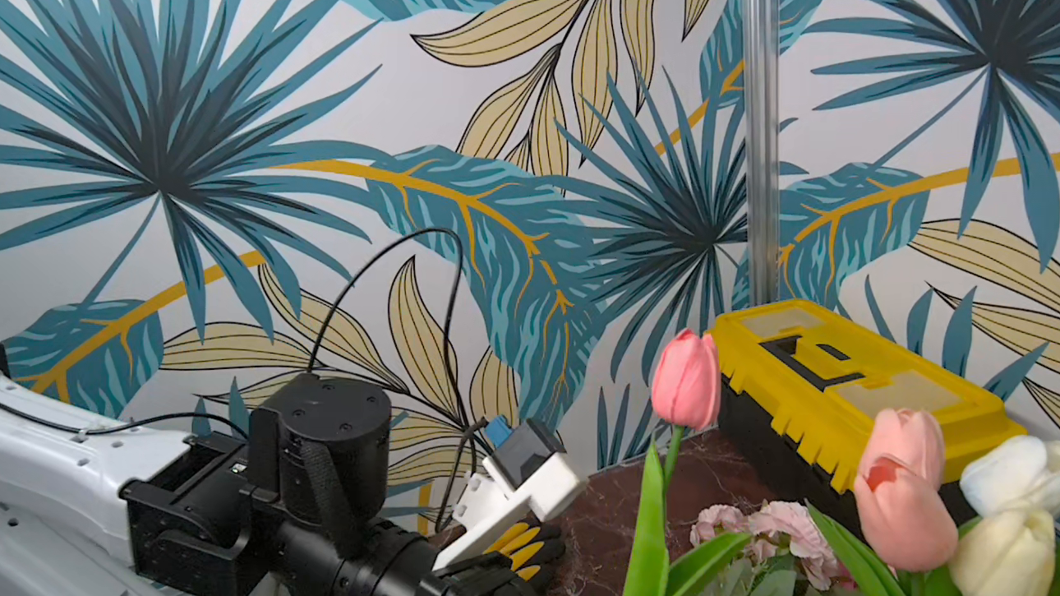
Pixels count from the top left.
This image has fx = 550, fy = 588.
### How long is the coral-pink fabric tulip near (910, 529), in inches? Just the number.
2.9

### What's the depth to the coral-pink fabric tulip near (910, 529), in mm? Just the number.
218

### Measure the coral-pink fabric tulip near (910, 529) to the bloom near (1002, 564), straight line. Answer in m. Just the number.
0.036

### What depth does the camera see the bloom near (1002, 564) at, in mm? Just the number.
214

